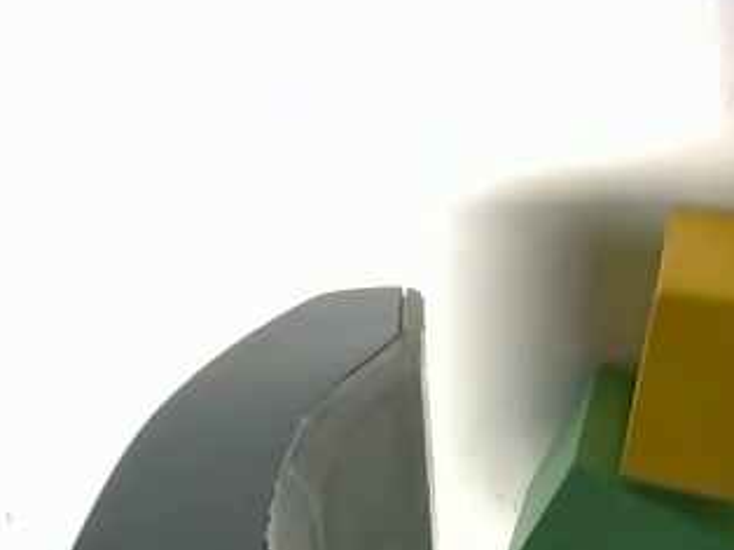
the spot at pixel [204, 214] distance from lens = 222 millimeters
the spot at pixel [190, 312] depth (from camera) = 236 millimeters
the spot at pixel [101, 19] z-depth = 209 millimeters
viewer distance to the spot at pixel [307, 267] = 218 millimeters
